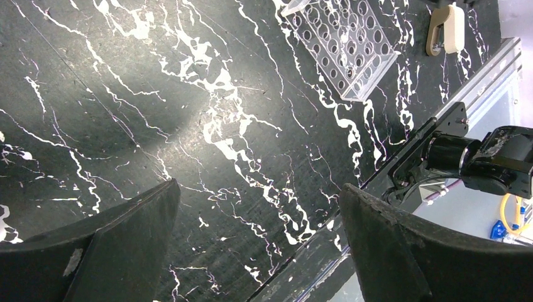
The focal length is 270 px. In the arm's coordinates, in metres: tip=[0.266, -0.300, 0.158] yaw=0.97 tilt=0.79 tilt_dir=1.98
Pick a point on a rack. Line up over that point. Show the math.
Rack: pixel (342, 44)
Spot straight below the gripper: (191, 142)
Gap right in the picture ≈ 0.178 m
Gap up in the picture ≈ 0.104 m
Picture right, in the arm's axes = (cos(yaw), sin(yaw)) = (cos(0.97), sin(0.97)) = (0.565, 0.825)
Picture up, in the arm's axes = (-sin(yaw), cos(yaw)) = (-0.825, 0.565)
Move = gap right × picture right + gap up × picture up = 0.178 × (0.565, 0.825) + 0.104 × (-0.825, 0.565) = (0.015, 0.206) m
Goal = tip + move = (0.266, -0.300) + (0.015, 0.206) = (0.281, -0.094) m
Length of the move = √(0.015² + 0.206²) = 0.207 m
Lined up already (within 0.02 m)? 0.207 ≥ 0.02, so no
